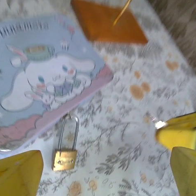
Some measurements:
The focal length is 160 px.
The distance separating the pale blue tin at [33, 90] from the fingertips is 11.2cm.
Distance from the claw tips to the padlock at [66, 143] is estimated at 15.4cm.
